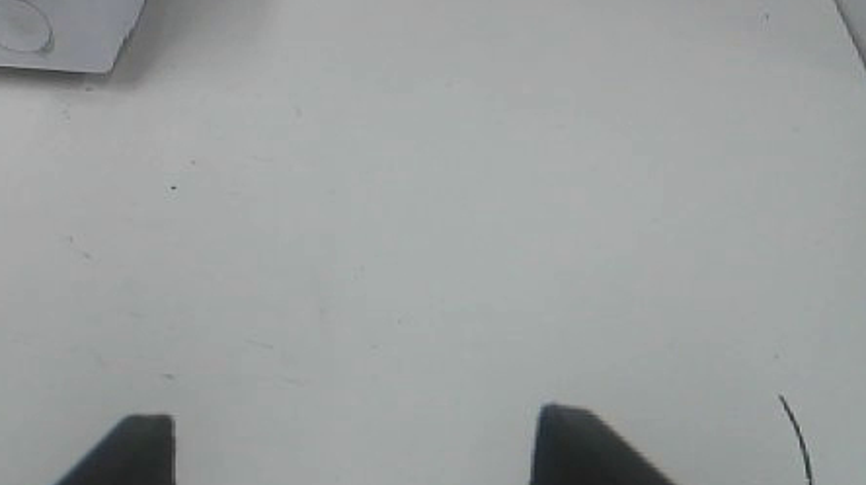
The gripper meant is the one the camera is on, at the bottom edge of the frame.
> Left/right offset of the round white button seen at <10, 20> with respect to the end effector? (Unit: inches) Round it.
7 inches left.
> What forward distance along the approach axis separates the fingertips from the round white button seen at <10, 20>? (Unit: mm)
410 millimetres forward.
